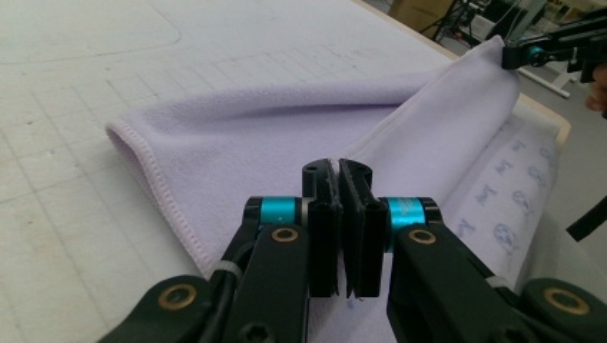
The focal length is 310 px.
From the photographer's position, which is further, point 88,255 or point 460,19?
point 460,19

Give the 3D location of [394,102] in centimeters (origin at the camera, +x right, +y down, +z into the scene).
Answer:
(7.9, -6.1, 27.0)

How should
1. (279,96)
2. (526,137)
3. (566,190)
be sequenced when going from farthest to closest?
1. (566,190)
2. (526,137)
3. (279,96)

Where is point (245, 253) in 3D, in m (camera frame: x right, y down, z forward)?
(-0.014, 0.019, 0.073)

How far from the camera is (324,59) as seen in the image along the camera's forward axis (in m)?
0.313

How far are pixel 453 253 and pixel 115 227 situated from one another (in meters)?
0.133

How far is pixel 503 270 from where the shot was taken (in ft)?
0.593

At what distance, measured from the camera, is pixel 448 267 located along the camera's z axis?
6.1 cm

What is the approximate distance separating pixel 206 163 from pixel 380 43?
0.316 m

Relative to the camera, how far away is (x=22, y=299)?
107 millimetres

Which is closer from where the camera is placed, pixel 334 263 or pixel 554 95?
pixel 334 263

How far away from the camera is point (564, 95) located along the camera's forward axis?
266.0cm

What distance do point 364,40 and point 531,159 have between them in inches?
8.89

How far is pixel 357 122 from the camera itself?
23.8 cm

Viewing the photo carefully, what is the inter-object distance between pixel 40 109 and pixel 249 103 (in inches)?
4.47

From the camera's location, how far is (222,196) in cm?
15.5

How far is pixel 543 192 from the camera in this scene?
0.257 metres

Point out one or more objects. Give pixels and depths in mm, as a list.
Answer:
- towel (287, 135): 203 mm
